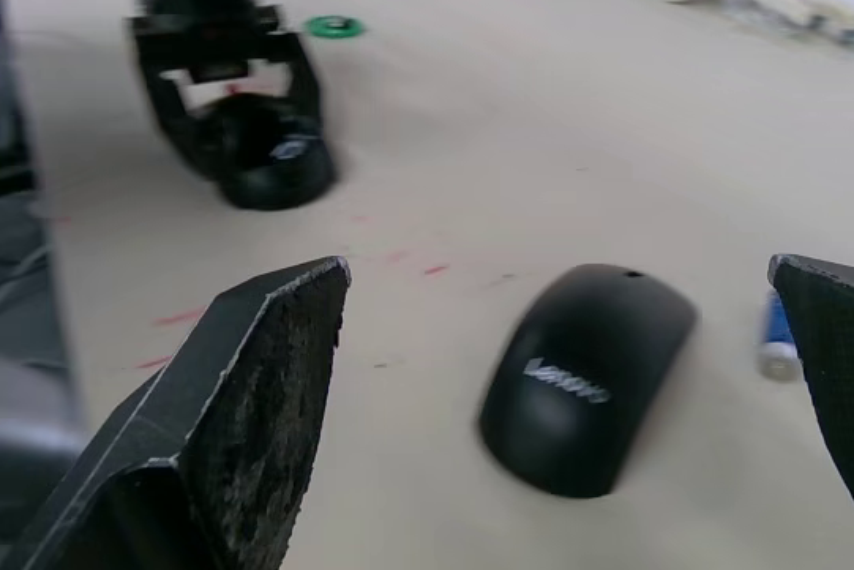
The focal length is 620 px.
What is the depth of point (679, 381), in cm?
23.1
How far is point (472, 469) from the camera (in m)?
0.194
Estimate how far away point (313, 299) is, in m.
0.087
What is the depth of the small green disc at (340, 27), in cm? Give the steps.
Actual size ≈ 4.8 cm
Edge pixels: (305, 27), (363, 27)
Size in the image = 363 - 305 = 58 px
Distance = focal length · actual size / size in the image = 620 · 4.8 / 58 = 51.3 cm
